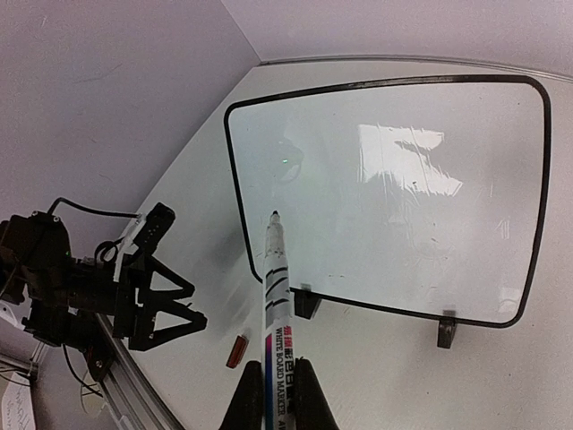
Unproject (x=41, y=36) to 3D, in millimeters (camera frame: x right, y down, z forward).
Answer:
(-480, -361, 418)

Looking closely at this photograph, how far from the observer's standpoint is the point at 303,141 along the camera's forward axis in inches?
10.63

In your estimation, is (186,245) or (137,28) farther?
(137,28)

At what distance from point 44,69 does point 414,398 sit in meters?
0.79

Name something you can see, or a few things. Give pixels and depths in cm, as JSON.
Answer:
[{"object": "white felt-tip marker pen", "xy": [273, 278], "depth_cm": 11.0}, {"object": "small red pen cap", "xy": [236, 350], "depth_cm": 35.0}]

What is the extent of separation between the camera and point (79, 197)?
58.1 centimetres

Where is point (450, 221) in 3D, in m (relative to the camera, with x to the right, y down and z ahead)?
(0.136, 0.005, 0.221)

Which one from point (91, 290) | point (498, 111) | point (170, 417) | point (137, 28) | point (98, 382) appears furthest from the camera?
point (137, 28)

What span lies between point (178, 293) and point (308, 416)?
358 mm

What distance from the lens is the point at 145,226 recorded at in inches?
11.69

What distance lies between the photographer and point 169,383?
14.90 inches

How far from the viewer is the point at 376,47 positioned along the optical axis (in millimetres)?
565

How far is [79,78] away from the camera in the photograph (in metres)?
0.51

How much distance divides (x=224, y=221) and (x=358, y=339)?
0.29 meters

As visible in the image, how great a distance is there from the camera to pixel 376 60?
56.0 cm

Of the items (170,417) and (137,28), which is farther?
(137,28)

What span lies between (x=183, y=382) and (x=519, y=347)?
0.41 m

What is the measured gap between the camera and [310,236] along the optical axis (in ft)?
0.99
